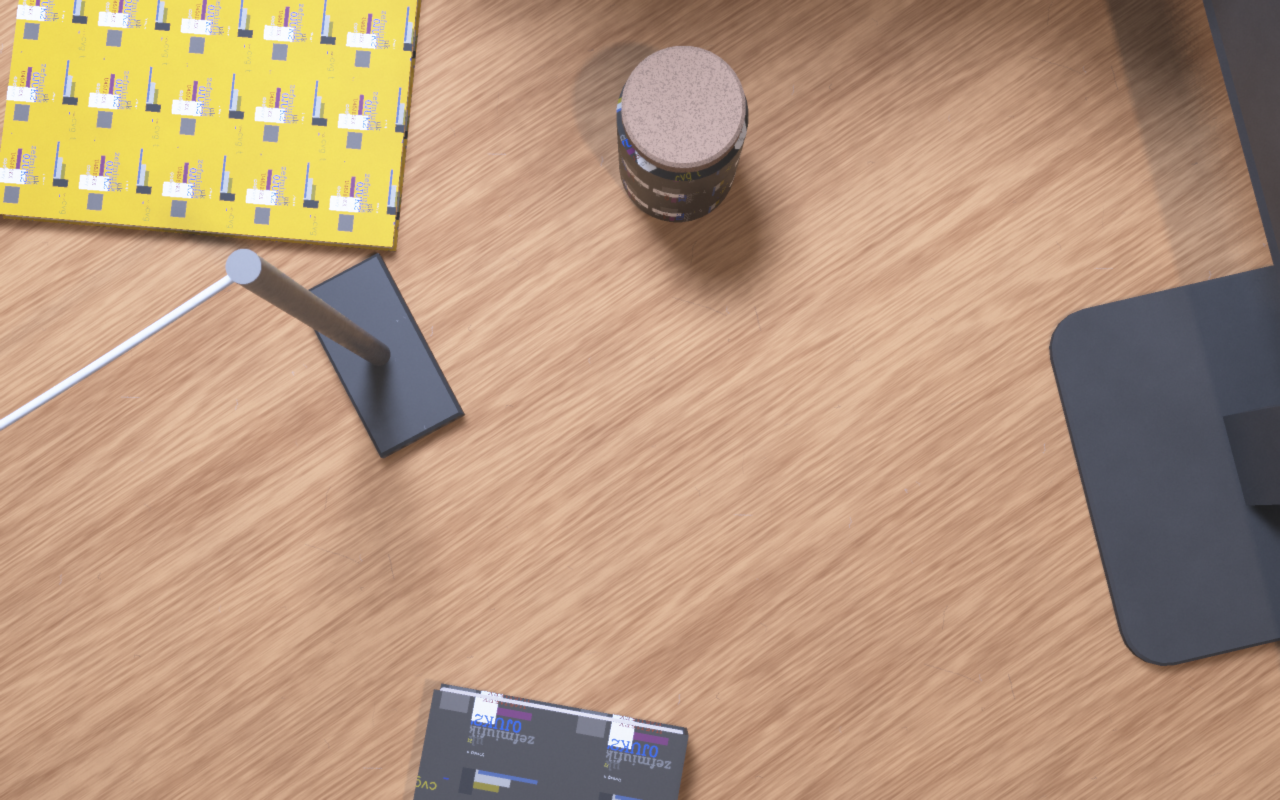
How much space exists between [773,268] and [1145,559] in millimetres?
283

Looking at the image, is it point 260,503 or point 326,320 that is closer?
point 326,320

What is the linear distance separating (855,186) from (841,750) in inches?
13.51

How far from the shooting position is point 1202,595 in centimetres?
89.5

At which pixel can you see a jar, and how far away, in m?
(680, 132), 0.789 m

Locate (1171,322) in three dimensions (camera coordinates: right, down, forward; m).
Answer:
(0.322, -0.047, 0.909)

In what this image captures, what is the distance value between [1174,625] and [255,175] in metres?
0.615

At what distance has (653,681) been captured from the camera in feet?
2.955

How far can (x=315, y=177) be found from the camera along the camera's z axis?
91.0 cm

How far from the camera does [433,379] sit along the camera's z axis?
0.901 metres

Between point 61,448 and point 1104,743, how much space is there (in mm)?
655

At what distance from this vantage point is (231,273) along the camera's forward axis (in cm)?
59.4

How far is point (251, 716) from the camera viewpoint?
899 millimetres

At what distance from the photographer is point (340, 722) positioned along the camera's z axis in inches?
35.38

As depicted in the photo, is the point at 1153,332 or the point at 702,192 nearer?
the point at 702,192

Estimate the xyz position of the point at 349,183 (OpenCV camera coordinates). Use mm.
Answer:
(-176, -131, 910)

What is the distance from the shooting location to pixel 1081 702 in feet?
2.952

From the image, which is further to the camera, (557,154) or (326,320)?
(557,154)
